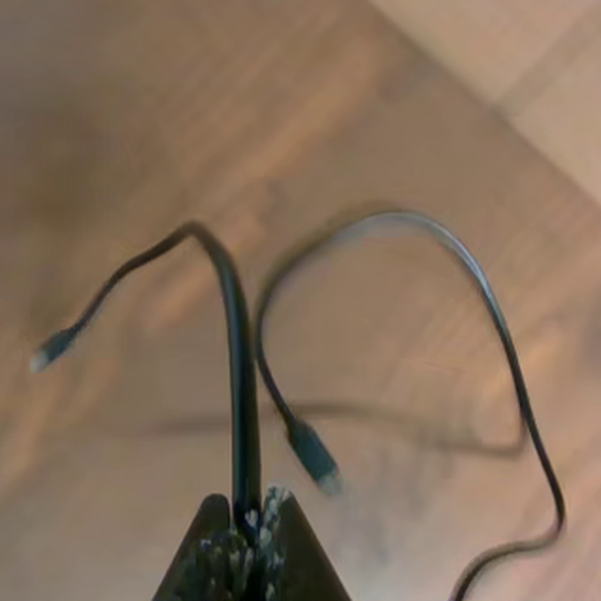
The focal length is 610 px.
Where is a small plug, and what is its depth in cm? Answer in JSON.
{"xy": [309, 449], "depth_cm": 34.8}
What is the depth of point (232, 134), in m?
0.39
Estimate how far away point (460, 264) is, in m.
0.39
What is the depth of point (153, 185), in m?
0.37
